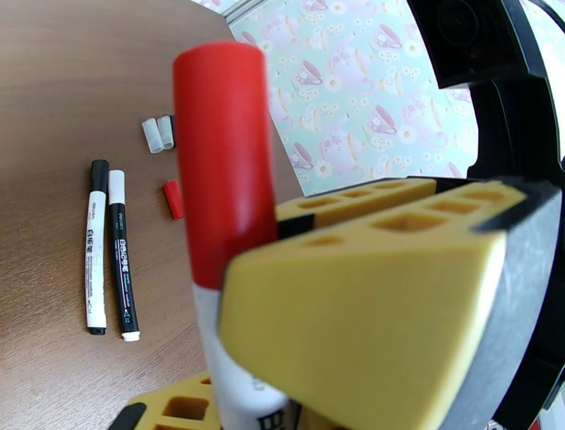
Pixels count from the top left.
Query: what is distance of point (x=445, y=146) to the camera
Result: Around 506 millimeters.
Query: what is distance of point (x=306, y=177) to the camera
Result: Around 656 millimeters.
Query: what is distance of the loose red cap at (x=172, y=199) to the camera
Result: Around 284 millimeters.
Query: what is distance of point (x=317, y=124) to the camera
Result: Around 616 millimeters.
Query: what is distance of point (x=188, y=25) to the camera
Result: Around 423 millimeters.
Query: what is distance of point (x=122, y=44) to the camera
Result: Around 284 millimeters.
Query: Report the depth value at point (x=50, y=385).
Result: It's about 136 millimeters away.
